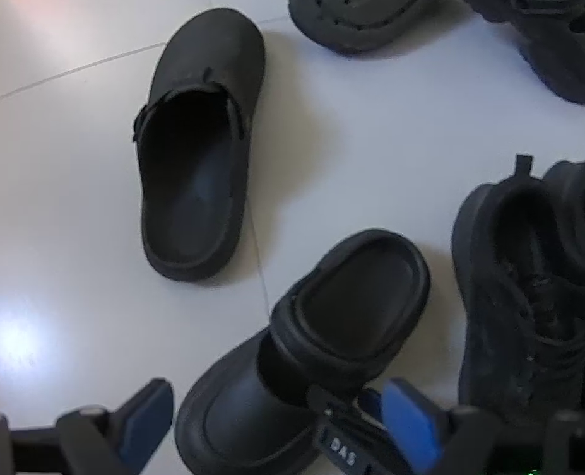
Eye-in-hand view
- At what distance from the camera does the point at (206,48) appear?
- I'd estimate 16.7 inches.
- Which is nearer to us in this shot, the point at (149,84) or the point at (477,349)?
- The nearer one is the point at (477,349).
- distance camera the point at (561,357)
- About 12.2 inches from the camera.
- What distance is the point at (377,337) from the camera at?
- I'd say 13.8 inches.
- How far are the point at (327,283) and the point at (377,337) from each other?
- I'd say 2.2 inches.
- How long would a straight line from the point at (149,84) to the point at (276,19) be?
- approx 6.7 inches
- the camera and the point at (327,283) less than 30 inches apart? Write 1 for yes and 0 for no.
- 1
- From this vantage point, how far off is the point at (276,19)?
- About 20.8 inches from the camera.
